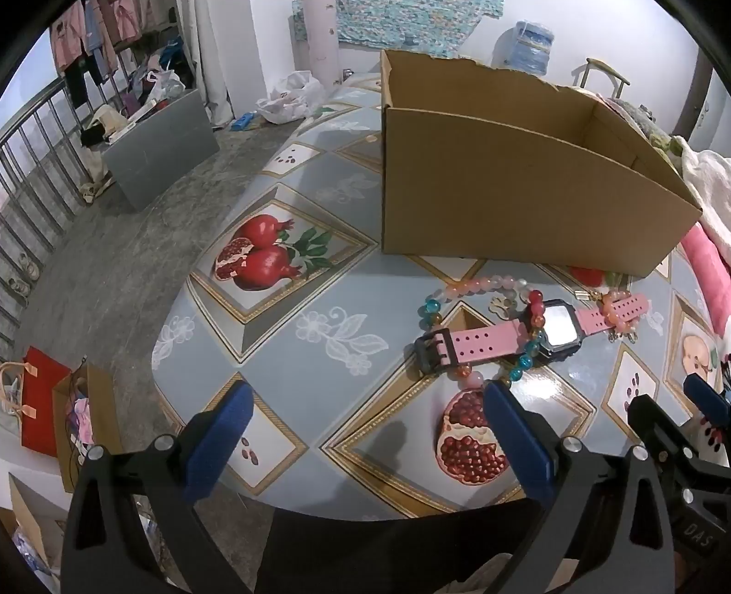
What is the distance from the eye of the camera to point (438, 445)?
0.14 meters

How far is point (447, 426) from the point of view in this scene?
147 millimetres

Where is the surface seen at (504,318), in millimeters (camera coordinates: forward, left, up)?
(178, -96, -14)

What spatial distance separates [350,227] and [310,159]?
12.3 cm

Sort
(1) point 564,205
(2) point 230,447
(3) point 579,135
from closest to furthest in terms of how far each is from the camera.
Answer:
(2) point 230,447
(1) point 564,205
(3) point 579,135

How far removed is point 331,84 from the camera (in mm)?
1488

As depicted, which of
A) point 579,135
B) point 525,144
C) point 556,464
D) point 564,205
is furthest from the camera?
point 579,135

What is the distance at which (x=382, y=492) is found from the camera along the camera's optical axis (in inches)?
5.29

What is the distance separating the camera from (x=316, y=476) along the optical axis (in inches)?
5.46

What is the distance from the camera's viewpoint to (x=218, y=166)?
3.781 ft

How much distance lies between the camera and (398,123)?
4.62 inches

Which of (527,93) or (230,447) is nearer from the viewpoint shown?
(230,447)

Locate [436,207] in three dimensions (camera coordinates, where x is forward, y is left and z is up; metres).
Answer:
(0.164, -0.043, 0.055)

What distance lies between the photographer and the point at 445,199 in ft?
0.52

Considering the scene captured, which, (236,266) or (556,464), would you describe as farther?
(236,266)

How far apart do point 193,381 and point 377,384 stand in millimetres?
128

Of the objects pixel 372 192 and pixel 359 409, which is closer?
pixel 359 409

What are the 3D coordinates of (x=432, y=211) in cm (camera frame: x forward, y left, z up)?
(16.7, -4.2, 5.3)

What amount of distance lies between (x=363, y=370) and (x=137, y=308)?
1000 millimetres

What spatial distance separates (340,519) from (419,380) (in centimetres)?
10.0

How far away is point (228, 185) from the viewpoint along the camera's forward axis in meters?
1.05

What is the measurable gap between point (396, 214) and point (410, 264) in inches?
1.74

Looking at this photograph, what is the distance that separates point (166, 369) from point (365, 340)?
15.4 cm
